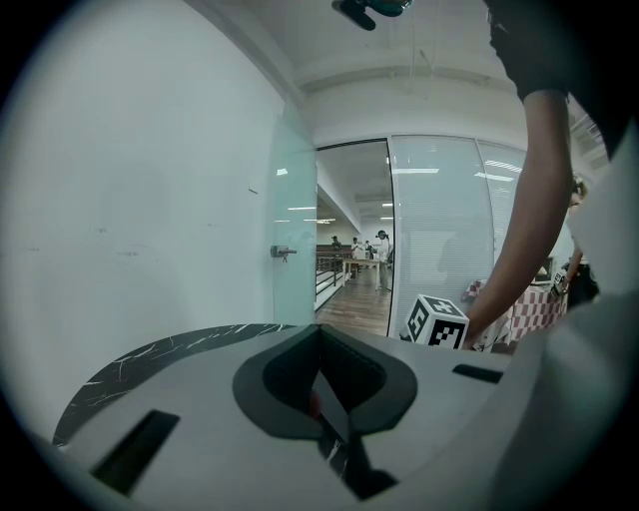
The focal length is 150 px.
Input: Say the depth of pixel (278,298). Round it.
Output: about 42 in
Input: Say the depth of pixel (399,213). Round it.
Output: about 55 in
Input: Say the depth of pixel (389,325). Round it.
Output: about 59 in
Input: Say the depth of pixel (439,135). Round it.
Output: about 46 in
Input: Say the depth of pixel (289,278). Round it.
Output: about 49 in
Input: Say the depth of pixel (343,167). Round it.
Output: about 79 in
